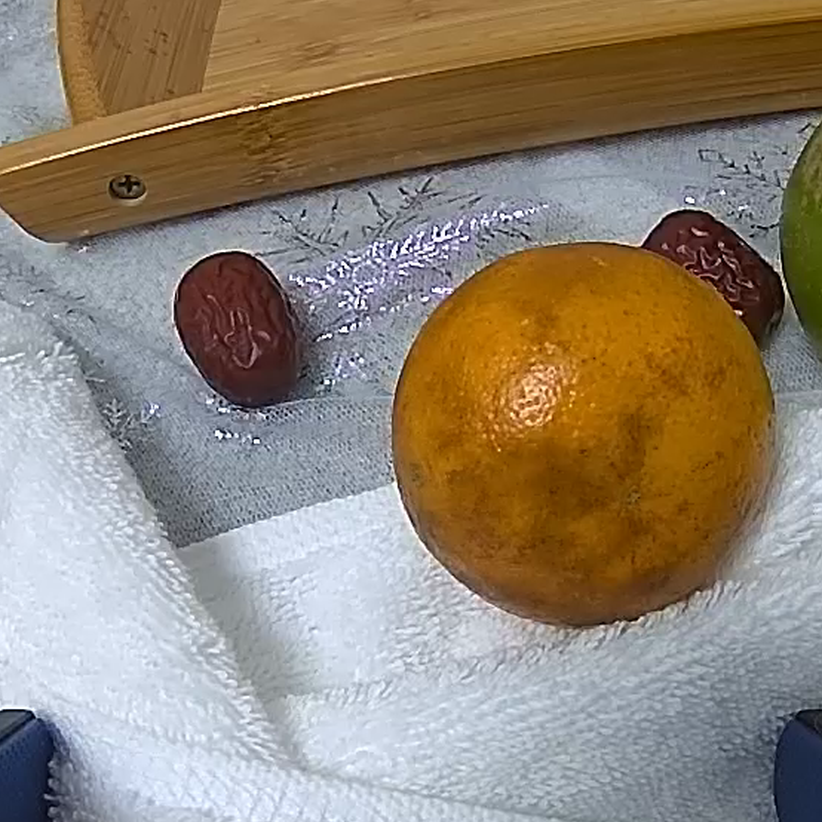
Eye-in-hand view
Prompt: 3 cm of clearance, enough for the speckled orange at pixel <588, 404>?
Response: no

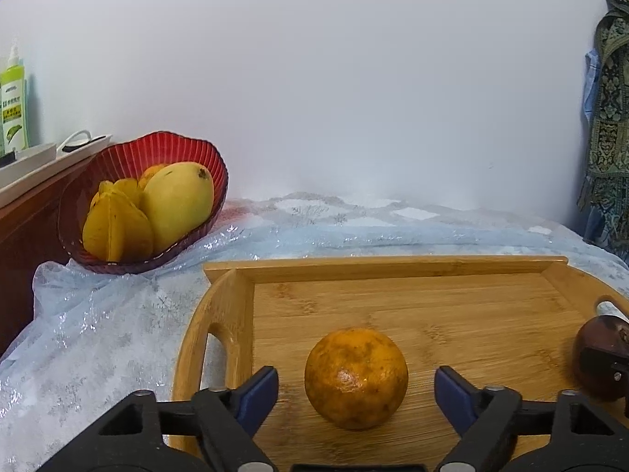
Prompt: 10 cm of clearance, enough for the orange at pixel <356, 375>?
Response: yes

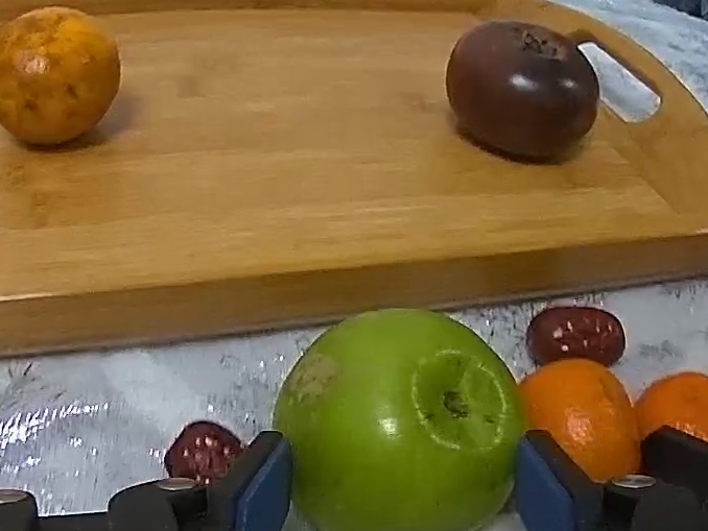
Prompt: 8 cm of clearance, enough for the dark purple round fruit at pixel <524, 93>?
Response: yes

